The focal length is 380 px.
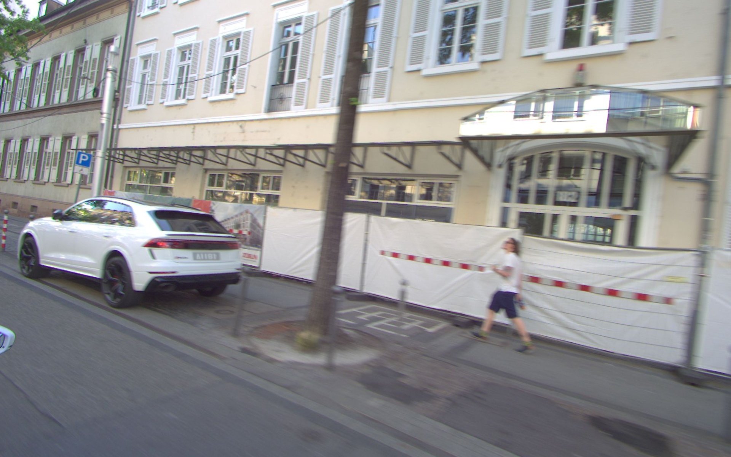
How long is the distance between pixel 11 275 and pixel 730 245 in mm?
13082

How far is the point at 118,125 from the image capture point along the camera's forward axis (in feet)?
55.2

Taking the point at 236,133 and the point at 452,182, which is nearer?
the point at 452,182

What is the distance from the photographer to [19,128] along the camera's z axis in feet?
75.9

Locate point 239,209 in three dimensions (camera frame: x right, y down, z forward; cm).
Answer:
(-386, -85, 1138)

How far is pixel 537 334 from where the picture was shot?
22.8 ft

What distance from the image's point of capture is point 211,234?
645 cm

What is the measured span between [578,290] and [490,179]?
2976 mm

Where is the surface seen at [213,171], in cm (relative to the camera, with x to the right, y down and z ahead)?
(-557, -232, 1357)

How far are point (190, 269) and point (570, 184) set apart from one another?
12192 millimetres

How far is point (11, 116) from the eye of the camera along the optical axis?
24.1 metres

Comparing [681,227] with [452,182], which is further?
[452,182]

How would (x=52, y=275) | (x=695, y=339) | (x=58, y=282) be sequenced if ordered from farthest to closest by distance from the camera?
1. (x=52, y=275)
2. (x=58, y=282)
3. (x=695, y=339)

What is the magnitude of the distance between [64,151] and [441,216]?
2109 centimetres

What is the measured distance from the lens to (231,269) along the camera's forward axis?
265 inches

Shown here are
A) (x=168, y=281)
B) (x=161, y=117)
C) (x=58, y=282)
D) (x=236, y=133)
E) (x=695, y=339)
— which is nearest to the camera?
(x=168, y=281)

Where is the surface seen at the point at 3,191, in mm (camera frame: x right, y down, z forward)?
(-23028, -2866, 23775)

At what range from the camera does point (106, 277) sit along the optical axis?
6.05 metres

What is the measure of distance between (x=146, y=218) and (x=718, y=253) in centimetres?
885

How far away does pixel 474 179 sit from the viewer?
8.54 meters

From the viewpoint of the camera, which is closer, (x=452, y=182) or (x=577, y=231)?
(x=577, y=231)

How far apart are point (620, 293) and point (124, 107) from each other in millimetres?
19560

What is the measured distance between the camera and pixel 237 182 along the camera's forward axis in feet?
68.8
